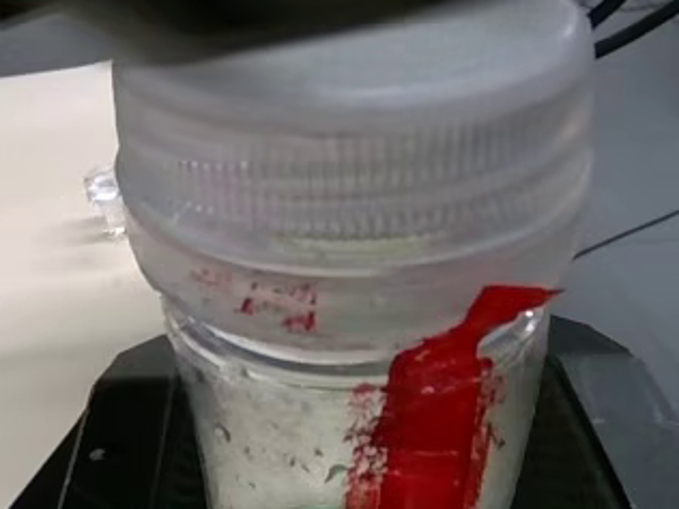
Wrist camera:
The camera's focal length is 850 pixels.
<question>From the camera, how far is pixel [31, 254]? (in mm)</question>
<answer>402 mm</answer>
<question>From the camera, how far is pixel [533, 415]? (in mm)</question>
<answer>74 mm</answer>
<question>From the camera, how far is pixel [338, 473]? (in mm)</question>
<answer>68 mm</answer>
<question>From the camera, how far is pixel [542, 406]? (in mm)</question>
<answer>73 mm</answer>
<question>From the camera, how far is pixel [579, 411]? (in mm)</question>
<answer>68 mm</answer>
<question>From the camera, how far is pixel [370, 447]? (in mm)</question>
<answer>66 mm</answer>
